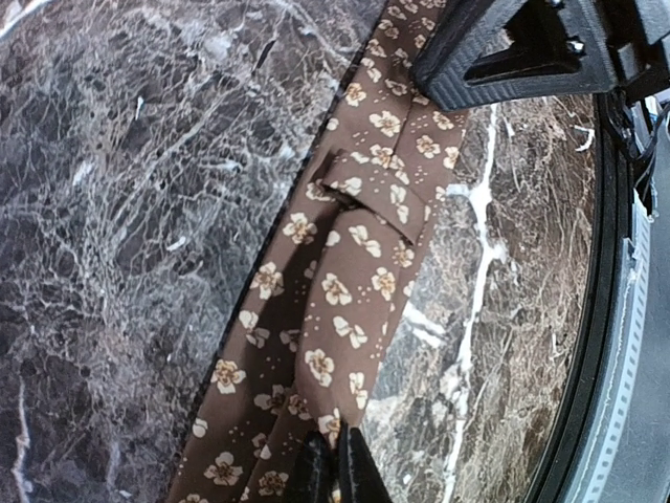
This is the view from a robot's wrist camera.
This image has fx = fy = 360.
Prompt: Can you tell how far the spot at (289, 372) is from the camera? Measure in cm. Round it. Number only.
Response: 11

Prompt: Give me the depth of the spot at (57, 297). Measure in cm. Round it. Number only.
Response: 9

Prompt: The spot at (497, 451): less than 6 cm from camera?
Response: No

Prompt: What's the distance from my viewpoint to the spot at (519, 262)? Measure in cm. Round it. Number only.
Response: 16

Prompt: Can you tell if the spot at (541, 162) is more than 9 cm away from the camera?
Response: Yes

